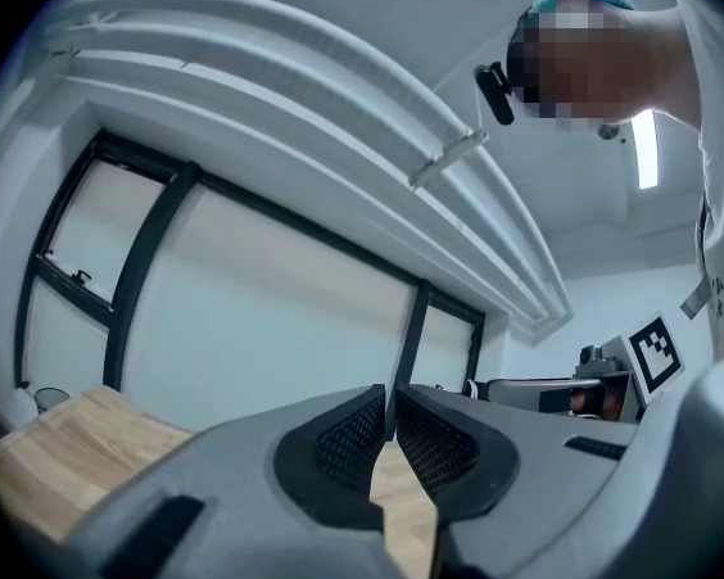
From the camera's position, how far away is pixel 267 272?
0.997 m

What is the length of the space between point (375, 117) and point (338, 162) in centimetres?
31.2

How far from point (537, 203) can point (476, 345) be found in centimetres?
189.1

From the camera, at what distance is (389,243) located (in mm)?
1049

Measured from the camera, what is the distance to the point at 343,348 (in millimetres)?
1144

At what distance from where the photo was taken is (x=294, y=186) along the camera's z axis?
32.16 inches

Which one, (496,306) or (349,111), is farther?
(496,306)

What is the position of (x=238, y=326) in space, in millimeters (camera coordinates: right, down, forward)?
(-634, 189, 906)

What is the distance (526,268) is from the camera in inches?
44.44

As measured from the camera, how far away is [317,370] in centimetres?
106.4

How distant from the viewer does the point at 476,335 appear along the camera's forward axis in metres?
1.678

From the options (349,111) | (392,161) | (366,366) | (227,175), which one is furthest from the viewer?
(366,366)

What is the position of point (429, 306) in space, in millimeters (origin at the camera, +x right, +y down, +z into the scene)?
(520, 131, 1438)

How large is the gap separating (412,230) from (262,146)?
874 mm

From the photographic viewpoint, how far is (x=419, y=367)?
135.6 centimetres

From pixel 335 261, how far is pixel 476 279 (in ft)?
3.424

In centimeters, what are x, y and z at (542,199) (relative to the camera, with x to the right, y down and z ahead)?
(210.5, -107.7, 160.5)

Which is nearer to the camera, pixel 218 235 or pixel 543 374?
pixel 218 235

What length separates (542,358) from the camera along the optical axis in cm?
172.3

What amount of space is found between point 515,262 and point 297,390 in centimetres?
162.1

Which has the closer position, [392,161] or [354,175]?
[392,161]

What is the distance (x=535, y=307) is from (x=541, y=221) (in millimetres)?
1216

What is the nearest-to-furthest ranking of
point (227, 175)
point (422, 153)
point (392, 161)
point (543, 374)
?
point (422, 153)
point (392, 161)
point (227, 175)
point (543, 374)
